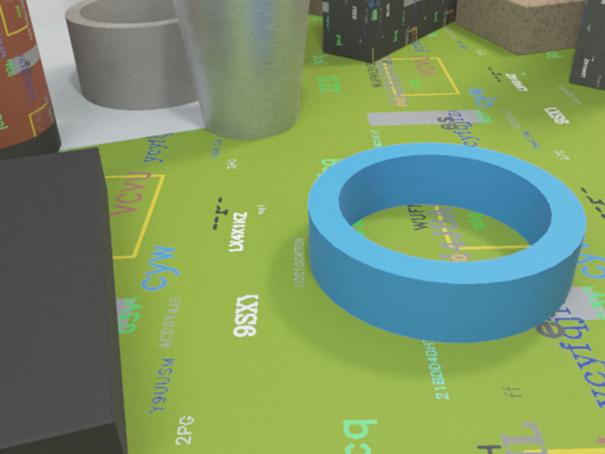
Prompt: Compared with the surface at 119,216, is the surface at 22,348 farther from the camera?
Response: no

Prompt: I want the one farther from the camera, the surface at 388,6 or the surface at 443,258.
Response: The surface at 388,6 lies farther out.

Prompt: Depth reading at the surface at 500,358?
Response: That's 7.8in.

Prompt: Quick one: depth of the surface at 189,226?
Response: That's 10.6in.

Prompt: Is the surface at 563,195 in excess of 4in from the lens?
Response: yes

